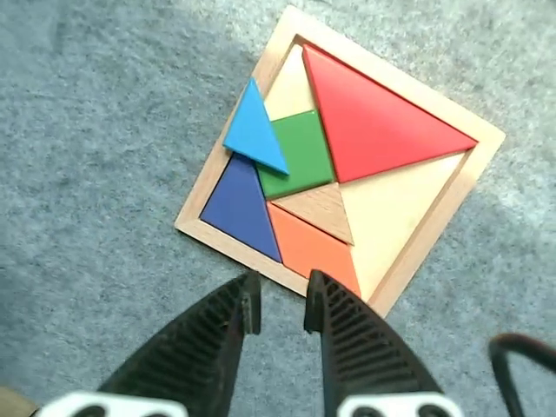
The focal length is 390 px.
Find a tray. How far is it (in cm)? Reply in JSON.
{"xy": [278, 53], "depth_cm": 18.4}
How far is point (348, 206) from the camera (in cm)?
20.3
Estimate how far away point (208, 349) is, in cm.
8.9
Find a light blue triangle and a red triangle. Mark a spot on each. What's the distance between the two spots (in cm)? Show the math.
Light blue triangle: at (255, 131), depth ~ 18.1 cm
Red triangle: at (374, 113), depth ~ 18.7 cm
Difference across the image ~ 5.7 cm
Depth difference = 18.7 - 18.1 = 0.6 cm
Total distance = sqrt(difference across the image**2 + depth difference**2) = sqrt(5.7**2 + 0.6**2) = 5.7 cm
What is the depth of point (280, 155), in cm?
18.2
